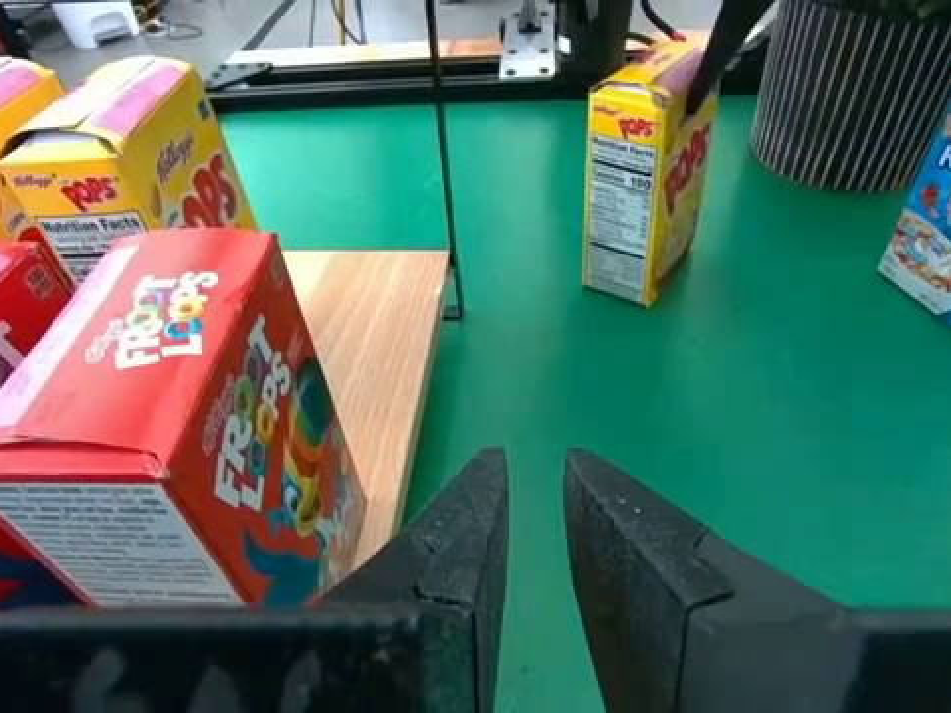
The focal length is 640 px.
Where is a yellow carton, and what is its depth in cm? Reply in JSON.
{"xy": [650, 141], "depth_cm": 30.7}
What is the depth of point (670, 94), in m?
0.292
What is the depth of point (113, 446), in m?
0.111
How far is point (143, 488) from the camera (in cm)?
11.3
